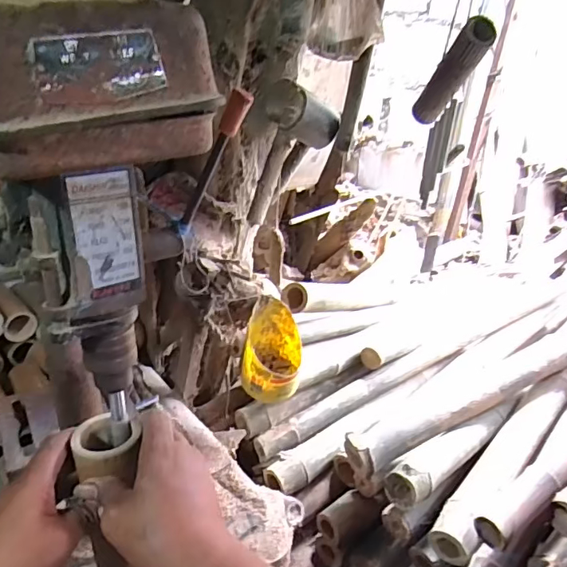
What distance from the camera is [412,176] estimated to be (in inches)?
85.43

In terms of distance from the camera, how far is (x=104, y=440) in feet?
1.485

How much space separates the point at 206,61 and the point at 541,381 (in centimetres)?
90.1

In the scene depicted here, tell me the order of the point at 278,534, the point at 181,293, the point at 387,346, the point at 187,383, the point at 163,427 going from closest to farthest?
1. the point at 163,427
2. the point at 278,534
3. the point at 181,293
4. the point at 187,383
5. the point at 387,346

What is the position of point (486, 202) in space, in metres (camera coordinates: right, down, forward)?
(0.925, -0.370, 2.296)

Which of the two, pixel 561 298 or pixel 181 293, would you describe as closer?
pixel 181 293

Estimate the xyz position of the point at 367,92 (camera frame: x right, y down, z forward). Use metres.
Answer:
(0.354, -0.810, 2.139)

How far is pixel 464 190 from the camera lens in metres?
2.047

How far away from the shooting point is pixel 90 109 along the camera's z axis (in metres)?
0.276

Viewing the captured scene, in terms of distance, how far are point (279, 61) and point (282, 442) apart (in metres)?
0.634

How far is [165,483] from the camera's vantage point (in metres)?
0.372

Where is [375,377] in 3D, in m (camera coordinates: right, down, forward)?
(0.188, 0.192, 1.036)

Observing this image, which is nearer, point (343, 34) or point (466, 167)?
point (343, 34)

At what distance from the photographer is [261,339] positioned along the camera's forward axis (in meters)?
0.846

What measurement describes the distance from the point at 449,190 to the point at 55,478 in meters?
1.938

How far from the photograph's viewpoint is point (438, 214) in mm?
2113

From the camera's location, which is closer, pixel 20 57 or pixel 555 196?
pixel 20 57

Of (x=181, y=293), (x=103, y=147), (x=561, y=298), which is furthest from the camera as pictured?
(x=561, y=298)

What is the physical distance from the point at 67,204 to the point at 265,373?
1.598ft

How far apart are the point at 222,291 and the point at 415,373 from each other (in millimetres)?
512

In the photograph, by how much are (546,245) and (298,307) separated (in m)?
1.382

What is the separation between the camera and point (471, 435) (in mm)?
867

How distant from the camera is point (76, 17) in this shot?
0.260 m
